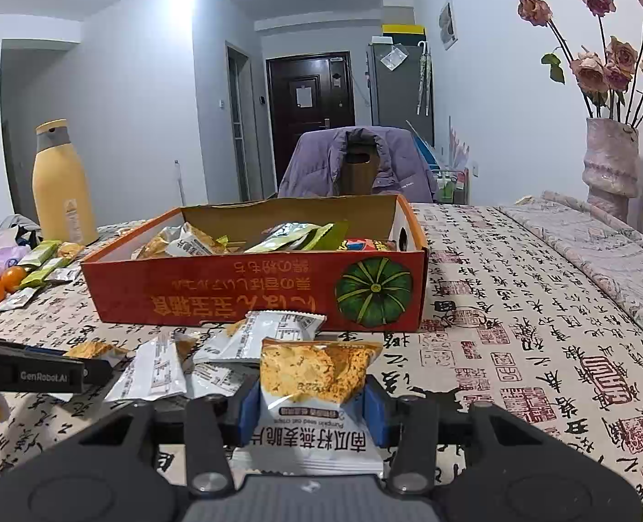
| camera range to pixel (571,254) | 0.386 metres |
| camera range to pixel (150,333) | 0.286 metres |
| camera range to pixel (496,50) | 1.198 metres |
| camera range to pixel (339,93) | 4.369 metres |
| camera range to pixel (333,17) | 3.721 metres |
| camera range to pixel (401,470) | 0.056 metres |
